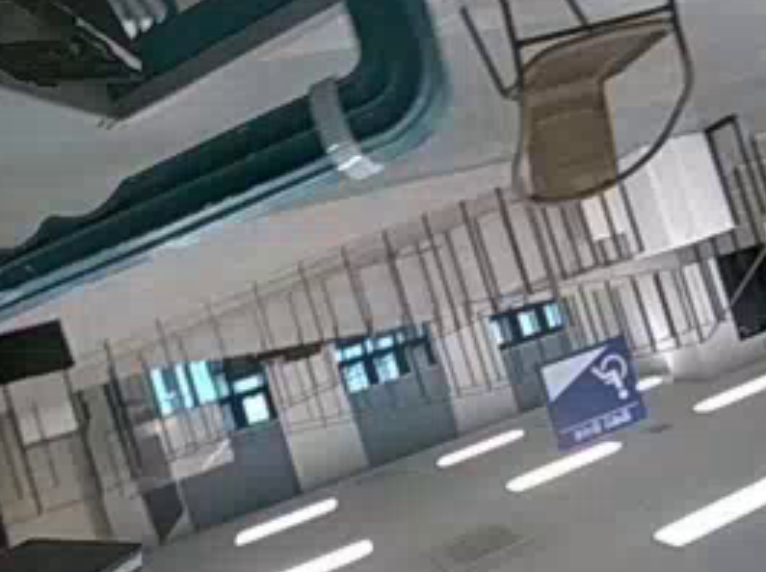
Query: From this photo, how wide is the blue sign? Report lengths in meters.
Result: 0.56
